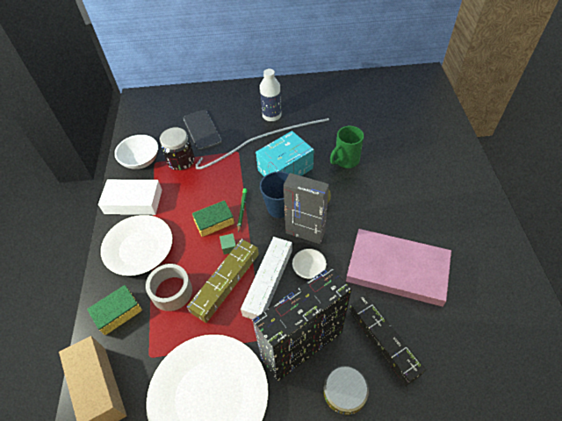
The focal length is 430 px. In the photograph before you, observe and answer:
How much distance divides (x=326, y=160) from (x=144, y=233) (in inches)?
20.77

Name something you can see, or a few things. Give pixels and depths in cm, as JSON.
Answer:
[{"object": "box", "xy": [285, 156], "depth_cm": 113.2}, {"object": "bottle", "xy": [270, 96], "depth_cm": 124.9}]

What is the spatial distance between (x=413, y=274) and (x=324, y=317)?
0.298 meters

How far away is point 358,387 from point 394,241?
34.9 centimetres

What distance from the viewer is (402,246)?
1.015 metres

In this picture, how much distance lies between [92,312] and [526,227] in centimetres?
178.5

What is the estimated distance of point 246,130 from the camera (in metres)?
1.304

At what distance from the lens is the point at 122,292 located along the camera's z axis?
3.149ft

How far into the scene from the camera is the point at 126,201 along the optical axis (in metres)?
1.105

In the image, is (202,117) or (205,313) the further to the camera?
(202,117)

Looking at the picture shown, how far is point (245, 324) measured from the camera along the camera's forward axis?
0.945 metres

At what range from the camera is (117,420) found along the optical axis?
837 mm

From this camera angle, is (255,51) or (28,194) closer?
(255,51)

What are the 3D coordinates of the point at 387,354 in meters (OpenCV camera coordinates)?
(0.213, 0.288, 0.866)

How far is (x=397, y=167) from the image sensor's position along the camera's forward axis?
1196 mm

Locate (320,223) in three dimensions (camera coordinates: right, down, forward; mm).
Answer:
(89, 29, 988)

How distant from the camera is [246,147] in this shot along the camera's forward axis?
1.261 metres

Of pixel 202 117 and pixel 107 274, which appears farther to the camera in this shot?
pixel 202 117
